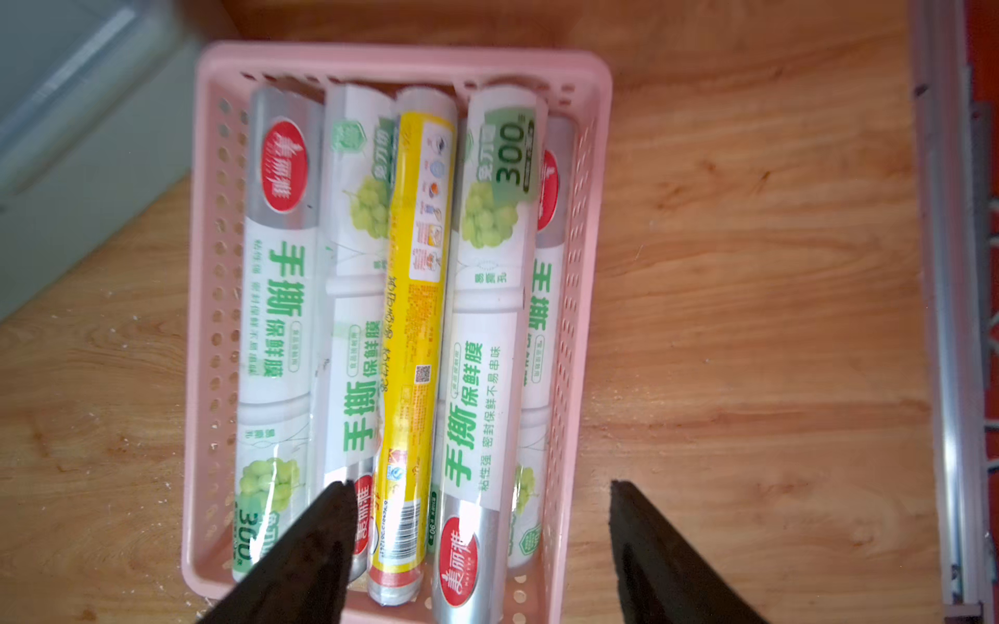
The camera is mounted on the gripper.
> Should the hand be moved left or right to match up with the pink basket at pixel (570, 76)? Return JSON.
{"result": "right"}
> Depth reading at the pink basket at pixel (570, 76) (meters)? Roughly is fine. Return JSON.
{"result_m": 0.20}
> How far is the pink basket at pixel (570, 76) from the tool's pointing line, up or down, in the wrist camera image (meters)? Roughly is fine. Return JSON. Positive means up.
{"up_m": 0.11}
